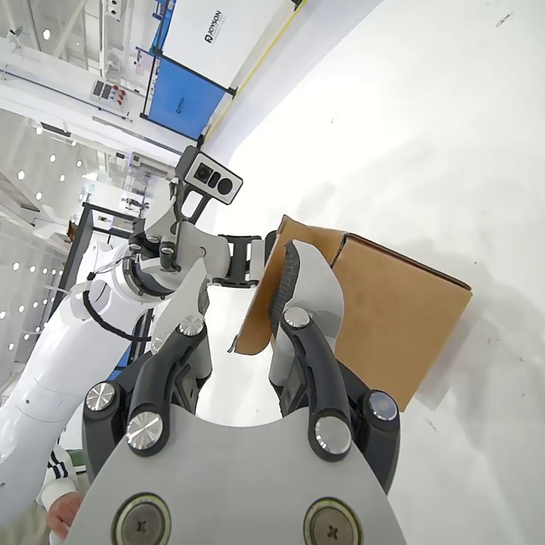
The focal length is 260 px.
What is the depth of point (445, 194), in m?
0.175
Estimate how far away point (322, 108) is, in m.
0.340
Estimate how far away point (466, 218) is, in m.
0.159
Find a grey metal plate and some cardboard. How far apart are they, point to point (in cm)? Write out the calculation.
Grey metal plate: pixel (232, 485), depth ~ 5.0 cm
Cardboard: pixel (402, 306), depth ~ 12.1 cm
Difference across the image ~ 8.1 cm
Depth difference = 12.1 - 5.0 = 7.1 cm
Distance = sqrt(difference across the image**2 + depth difference**2) = sqrt(8.1**2 + 7.1**2) = 10.8 cm
